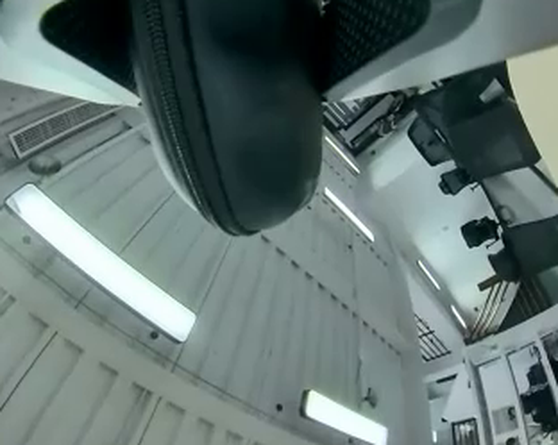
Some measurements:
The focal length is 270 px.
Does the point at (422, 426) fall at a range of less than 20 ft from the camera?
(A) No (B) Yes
B
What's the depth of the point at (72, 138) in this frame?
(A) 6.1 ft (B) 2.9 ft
A
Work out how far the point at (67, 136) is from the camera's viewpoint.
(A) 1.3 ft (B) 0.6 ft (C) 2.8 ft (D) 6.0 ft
D
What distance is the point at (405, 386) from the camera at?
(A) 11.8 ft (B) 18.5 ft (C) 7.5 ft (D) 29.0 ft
A
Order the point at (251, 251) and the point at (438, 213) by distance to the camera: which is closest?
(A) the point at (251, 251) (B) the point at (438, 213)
A
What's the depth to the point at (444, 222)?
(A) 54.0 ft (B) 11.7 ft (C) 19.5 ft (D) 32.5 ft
C
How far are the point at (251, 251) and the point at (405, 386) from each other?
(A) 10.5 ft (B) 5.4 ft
A
